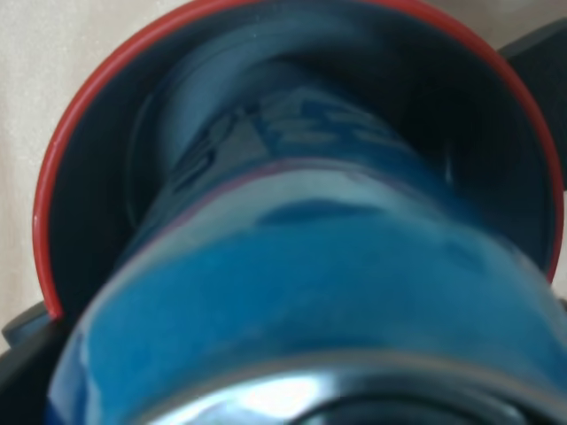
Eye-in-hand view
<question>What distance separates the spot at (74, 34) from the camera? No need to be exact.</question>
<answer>approx. 0.20 m</answer>
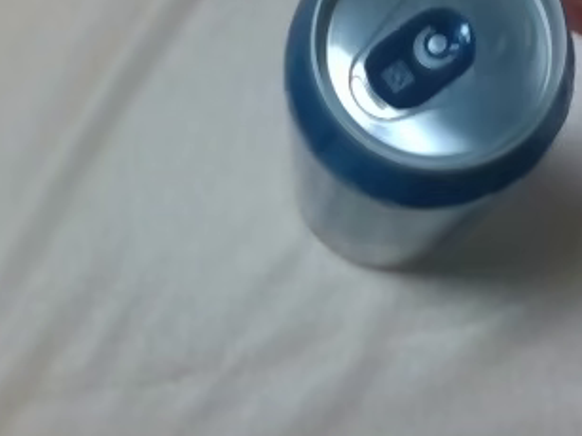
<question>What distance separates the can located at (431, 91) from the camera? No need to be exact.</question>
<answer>approx. 0.25 m</answer>
